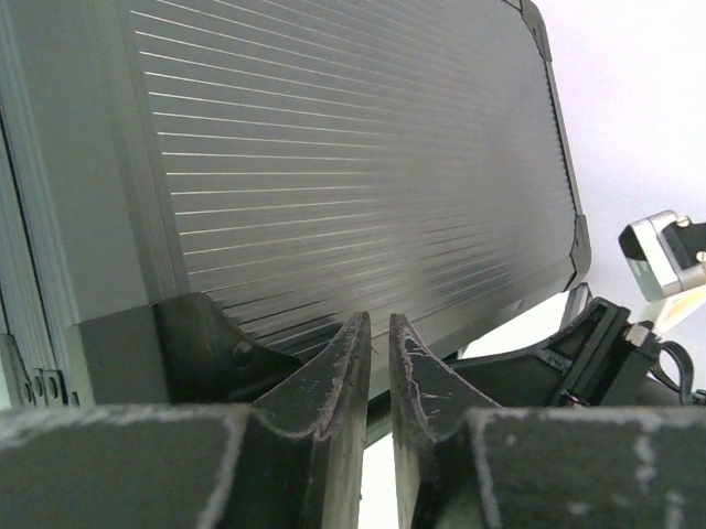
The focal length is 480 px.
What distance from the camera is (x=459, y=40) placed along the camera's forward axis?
0.776ft

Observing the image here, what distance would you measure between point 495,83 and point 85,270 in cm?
23.2

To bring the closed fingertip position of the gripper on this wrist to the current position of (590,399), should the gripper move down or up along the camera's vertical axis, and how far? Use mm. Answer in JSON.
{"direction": "down", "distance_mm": 45}

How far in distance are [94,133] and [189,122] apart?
2.5 cm

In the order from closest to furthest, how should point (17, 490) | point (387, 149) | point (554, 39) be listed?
point (17, 490) < point (387, 149) < point (554, 39)

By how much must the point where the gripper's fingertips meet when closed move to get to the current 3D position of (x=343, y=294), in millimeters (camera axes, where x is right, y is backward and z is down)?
(-10, -4, -9)

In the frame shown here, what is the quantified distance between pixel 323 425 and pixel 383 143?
0.444ft

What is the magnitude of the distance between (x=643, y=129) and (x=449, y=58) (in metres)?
0.340

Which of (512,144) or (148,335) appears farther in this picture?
(512,144)

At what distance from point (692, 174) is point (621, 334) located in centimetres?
35.6

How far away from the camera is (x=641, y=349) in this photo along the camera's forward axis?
0.203m

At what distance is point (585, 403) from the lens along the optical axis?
0.703ft

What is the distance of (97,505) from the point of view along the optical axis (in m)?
0.030

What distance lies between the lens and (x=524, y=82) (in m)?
0.291

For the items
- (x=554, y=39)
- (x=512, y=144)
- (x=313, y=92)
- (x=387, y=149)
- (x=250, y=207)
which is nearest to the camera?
(x=250, y=207)

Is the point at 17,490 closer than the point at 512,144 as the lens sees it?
Yes

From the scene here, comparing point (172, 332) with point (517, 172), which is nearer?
point (172, 332)

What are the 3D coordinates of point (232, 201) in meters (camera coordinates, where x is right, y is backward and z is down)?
(-0.032, -0.129, -0.017)

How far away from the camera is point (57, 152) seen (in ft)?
0.334

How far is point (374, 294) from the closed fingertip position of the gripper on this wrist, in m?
0.017

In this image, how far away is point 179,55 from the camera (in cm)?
12.5

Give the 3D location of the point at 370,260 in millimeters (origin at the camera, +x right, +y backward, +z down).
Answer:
(6, -165, -1)

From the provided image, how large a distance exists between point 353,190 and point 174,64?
0.066 m

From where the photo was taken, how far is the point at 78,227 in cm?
10.3

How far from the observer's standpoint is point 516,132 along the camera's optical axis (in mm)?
271

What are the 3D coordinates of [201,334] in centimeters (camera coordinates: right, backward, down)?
(-3.6, -11.4, 1.7)

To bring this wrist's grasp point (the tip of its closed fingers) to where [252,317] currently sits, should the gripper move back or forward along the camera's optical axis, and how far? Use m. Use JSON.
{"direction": "back", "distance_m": 0.022}
